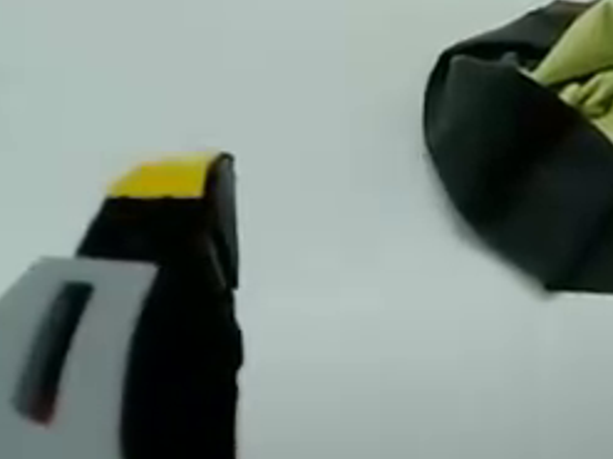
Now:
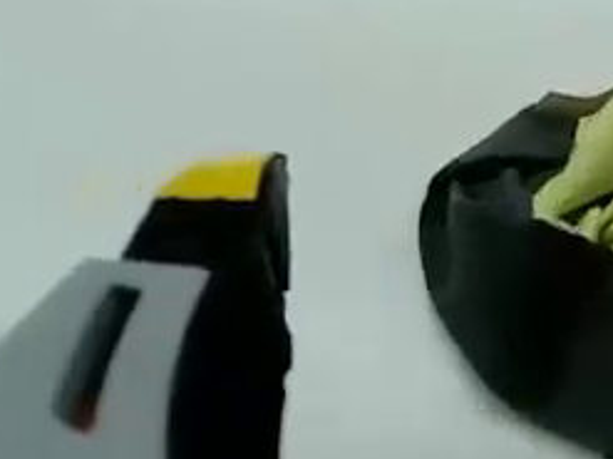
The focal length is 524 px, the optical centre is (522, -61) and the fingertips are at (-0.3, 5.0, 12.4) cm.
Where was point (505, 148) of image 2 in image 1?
[510, 36]
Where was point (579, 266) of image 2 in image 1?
[546, 115]
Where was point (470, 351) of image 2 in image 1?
[449, 180]
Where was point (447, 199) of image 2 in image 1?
[450, 63]
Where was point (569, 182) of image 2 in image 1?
[553, 60]
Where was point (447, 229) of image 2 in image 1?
[446, 84]
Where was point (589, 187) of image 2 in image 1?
[569, 65]
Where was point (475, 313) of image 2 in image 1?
[457, 147]
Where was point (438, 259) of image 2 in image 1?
[434, 107]
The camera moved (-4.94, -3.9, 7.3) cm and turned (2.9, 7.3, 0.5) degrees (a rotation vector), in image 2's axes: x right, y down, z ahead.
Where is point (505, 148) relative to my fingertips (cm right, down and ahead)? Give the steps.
In image 1: (510, 36)
Lens distortion: too large to triangulate
Depth ~ 32.3 cm
Right of the camera ~ -1.1 cm
Down from the camera ~ 13.7 cm
From the fingertips = (right, down, depth) - fingertips = (-1.1, 13.7, 32.3) - (-0.3, 5.0, 12.4) = (-0.8, 8.7, 19.9) cm
Would the fingertips close on that exact spot? no
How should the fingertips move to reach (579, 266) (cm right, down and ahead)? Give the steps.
In image 1: (546, 115)
Lens distortion: too large to triangulate
Depth ~ 21.3 cm
Right of the camera ~ 2.7 cm
Down from the camera ~ 15.6 cm
From the fingertips = (right, down, depth) - fingertips = (2.7, 15.6, 21.3) - (-0.3, 5.0, 12.4) = (3.0, 10.6, 8.9) cm
Would the fingertips close on that exact spot? no
